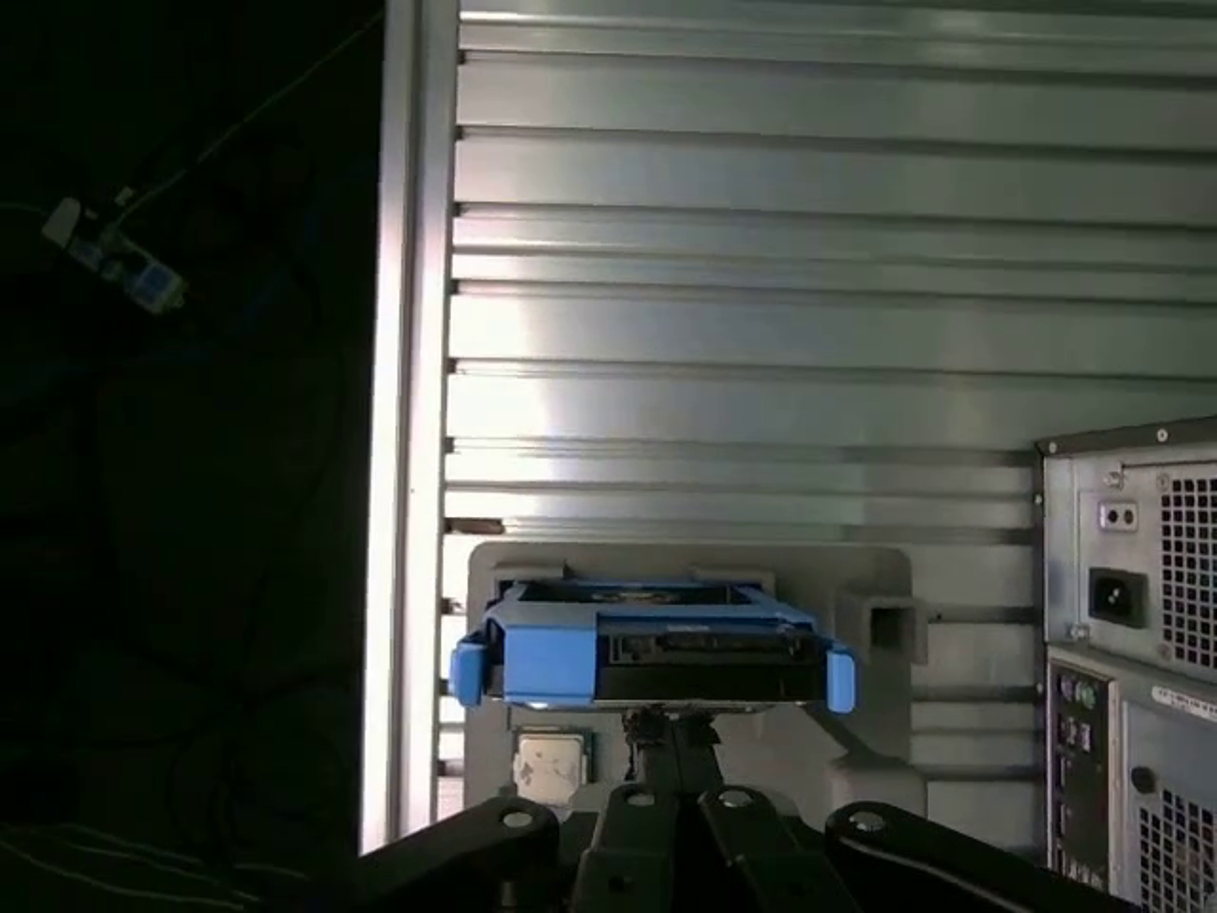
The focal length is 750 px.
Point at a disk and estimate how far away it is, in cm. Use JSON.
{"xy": [647, 655], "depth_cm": 21.9}
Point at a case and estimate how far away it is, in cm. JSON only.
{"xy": [1141, 647], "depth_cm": 32.1}
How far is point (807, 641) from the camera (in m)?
0.22
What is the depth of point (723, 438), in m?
0.38
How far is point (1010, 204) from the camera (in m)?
0.39
